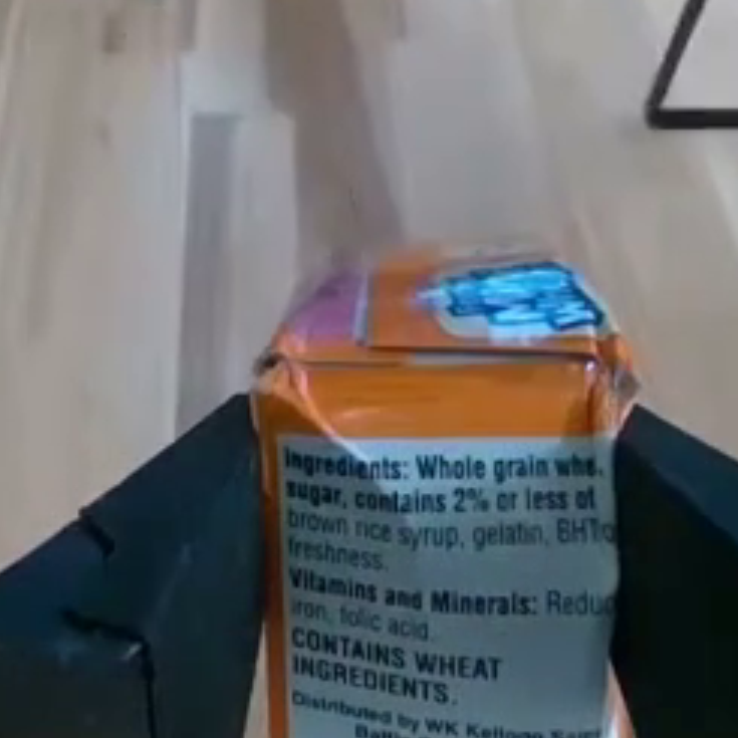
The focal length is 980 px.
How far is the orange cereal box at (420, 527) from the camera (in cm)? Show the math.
Actual size ≈ 3.2 cm
Edge pixels: (266, 527), (616, 527)
Size in pixels = 616 − 266 = 350 px
Depth = focal length × actual size ÷ size in pixels = 980 × 3.2 ÷ 350 = 9.0 cm
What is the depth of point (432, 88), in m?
0.445
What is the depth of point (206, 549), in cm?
7.4
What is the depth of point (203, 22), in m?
0.466
